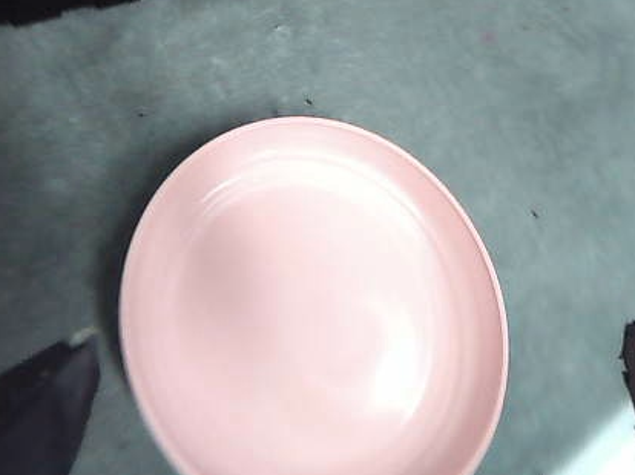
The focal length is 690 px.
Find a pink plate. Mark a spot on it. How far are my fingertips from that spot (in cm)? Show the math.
Where the fingertips would meet: at (368, 347), depth ≈ 12.3 cm
Pink plate: at (315, 331), depth ≈ 35.1 cm
Ahead = object depth − fingertip depth = 35.1 − 12.3 = 22.8 cm
Right of the fingertips ≈ -2.5 cm
Down from the fingertips ≈ 4.7 cm
Straight-line distance = √(ahead² + right² + down²) = √(22.8² + (-2.5)² + 4.7²) = 23.4 cm
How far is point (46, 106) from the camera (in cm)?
33.9
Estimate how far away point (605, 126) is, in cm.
51.9
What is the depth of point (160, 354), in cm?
30.8
